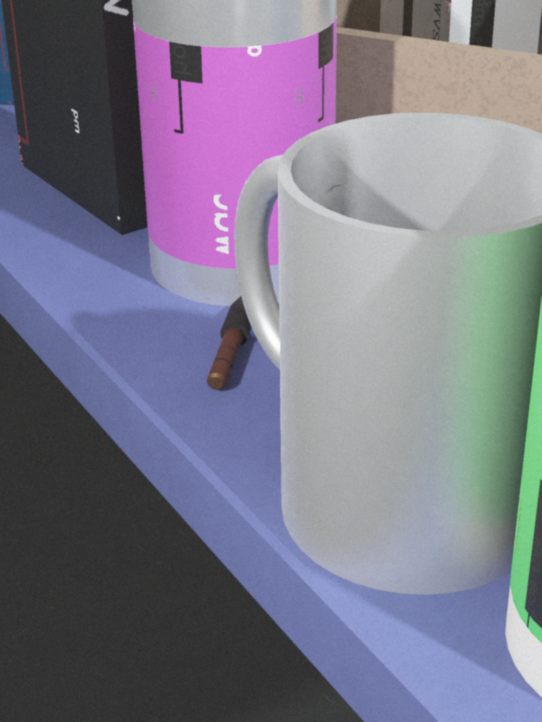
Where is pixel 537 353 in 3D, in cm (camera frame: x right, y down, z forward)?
(5.6, -0.2, 27.2)

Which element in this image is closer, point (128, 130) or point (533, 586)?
point (533, 586)

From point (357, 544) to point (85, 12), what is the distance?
0.241m

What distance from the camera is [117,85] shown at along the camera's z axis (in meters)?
0.474

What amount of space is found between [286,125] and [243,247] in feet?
0.236

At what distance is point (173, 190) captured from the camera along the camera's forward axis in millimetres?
440

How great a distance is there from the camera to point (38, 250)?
19.47 inches

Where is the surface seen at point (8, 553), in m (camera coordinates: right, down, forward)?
(-0.333, 0.244, 1.643)

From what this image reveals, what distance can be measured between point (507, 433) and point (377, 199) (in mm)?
76

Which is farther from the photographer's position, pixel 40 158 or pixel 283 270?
pixel 40 158

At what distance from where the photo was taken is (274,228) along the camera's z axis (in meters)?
0.442

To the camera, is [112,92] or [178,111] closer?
[178,111]

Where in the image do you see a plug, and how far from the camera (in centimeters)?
(229, 344), 41.9 centimeters

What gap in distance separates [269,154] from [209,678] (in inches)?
43.87

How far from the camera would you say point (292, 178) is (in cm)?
31.3

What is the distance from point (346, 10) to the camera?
64.8 cm

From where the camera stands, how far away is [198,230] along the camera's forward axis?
443mm

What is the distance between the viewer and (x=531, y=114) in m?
0.457
